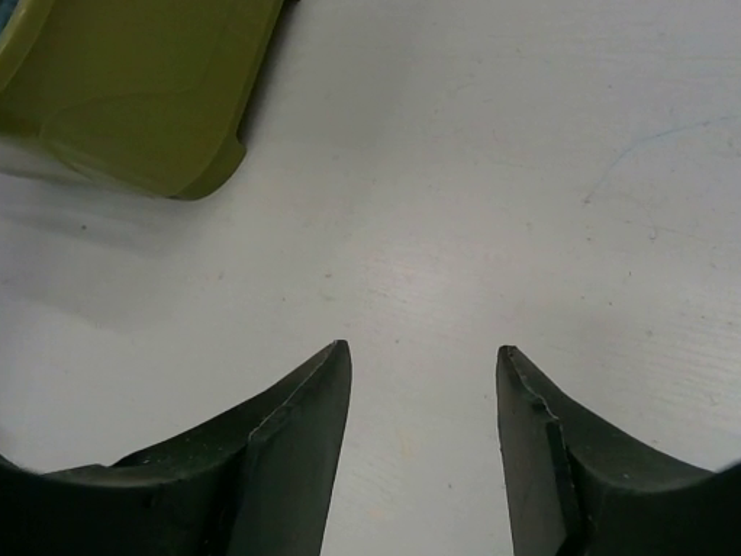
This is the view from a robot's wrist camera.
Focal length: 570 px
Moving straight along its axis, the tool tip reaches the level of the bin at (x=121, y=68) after 23.4cm.
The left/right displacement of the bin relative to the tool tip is 18.9cm to the left.
